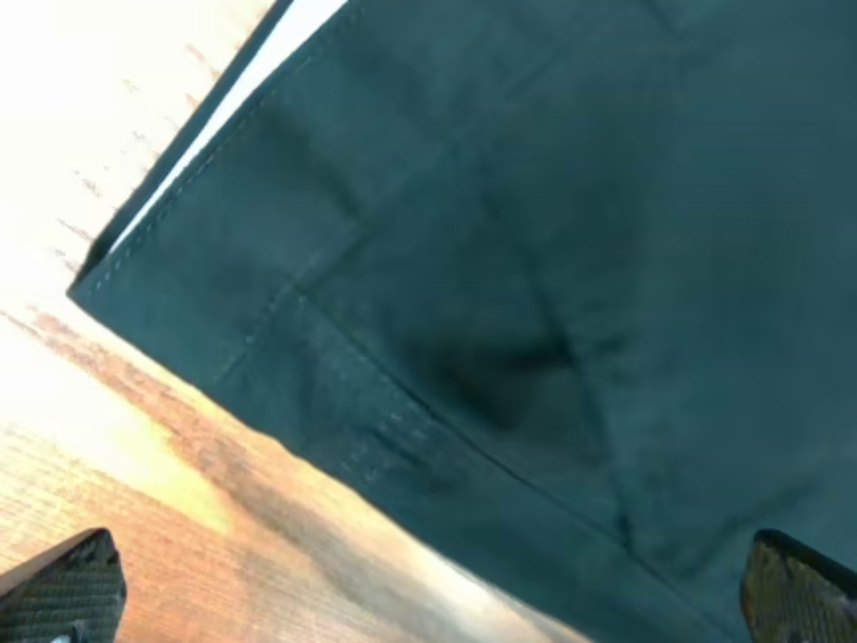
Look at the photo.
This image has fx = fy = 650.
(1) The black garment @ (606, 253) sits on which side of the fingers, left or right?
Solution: Right.
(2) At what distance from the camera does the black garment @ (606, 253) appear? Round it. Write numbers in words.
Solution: Seventeen centimetres.
